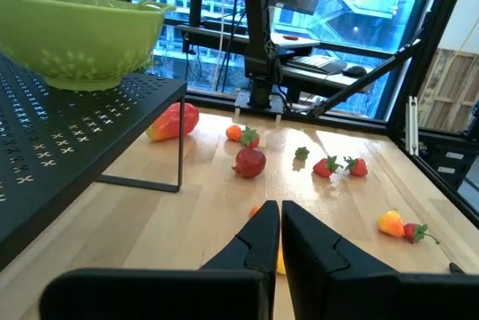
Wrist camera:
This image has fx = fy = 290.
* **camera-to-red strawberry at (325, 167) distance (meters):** 0.494
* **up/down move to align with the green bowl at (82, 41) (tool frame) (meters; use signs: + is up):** 0.068
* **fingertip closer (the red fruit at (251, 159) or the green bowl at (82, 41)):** green bowl
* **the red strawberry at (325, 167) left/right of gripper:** right
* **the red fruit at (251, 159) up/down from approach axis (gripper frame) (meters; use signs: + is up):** -0.093
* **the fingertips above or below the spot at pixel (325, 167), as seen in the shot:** below
